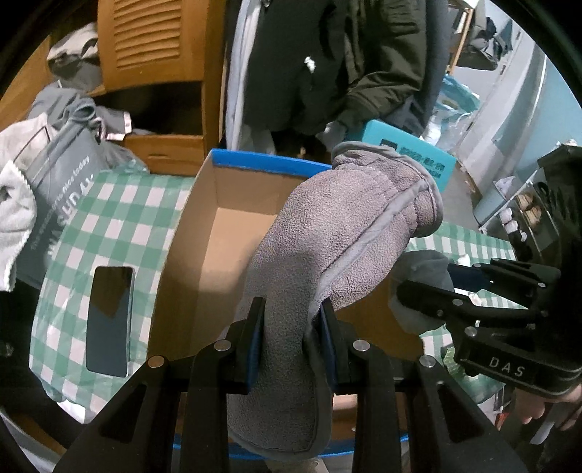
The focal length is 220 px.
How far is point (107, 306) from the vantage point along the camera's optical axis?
225 millimetres

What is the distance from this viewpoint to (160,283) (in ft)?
0.522

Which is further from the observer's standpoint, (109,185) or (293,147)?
(293,147)

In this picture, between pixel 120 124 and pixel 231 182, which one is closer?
pixel 231 182

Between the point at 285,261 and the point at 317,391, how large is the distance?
65 mm

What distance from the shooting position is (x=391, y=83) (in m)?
0.389

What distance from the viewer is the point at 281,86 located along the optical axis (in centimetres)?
42.3

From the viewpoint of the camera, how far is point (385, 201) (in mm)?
122

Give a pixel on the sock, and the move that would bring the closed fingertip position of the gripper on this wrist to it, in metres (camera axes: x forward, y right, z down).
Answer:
(422,276), offset (-0.002, 0.088, -0.014)

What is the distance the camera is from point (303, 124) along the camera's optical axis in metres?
0.521

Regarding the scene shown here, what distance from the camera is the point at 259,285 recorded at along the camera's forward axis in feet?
0.371

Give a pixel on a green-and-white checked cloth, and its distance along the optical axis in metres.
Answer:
(112, 218), 0.289 metres

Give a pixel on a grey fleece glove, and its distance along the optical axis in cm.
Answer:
[338, 233], 11.1 cm

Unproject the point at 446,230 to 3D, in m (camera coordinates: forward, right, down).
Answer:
(0.405, 0.347, -0.034)

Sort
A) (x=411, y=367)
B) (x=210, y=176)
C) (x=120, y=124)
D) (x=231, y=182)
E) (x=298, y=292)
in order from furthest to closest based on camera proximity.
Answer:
(x=120, y=124)
(x=231, y=182)
(x=210, y=176)
(x=298, y=292)
(x=411, y=367)

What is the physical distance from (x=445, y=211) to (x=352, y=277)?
1339 millimetres

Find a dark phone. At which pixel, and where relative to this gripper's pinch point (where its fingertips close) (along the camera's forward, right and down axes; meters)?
[109, 320], offset (0.087, -0.246, 0.067)

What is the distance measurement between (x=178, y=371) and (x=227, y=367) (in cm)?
1.9

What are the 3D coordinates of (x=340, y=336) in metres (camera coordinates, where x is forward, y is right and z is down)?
(0.084, 0.021, 0.037)

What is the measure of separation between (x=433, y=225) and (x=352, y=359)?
0.114 meters

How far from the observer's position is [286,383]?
0.088m
